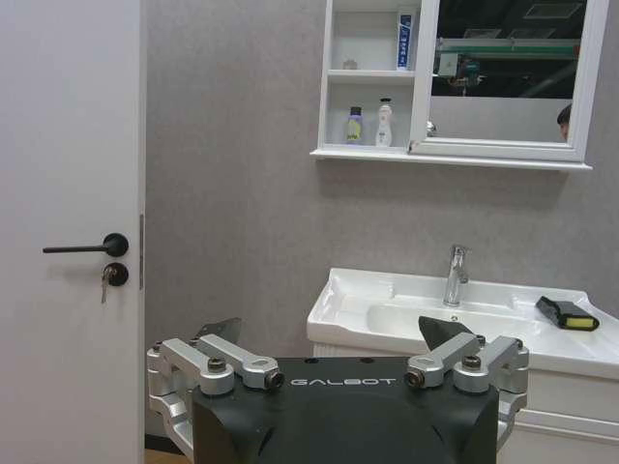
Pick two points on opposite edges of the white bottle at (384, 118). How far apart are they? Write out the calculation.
Real size ~ 13.5 cm
Edges: (384, 98), (384, 146)
Apparent size = 146 - 98 = 48 px
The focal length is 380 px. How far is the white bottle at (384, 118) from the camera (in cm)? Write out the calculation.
Distance from the camera = focal length * real size / apparent size = 380 * 13.5 / 48 = 106.9 cm
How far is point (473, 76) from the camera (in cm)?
102.9
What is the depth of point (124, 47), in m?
0.690
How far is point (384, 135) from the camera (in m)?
1.079
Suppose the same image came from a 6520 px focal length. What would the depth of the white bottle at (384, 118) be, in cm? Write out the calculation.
Distance from the camera = focal length * real size / apparent size = 6520 * 13.5 / 48 = 1833.8 cm
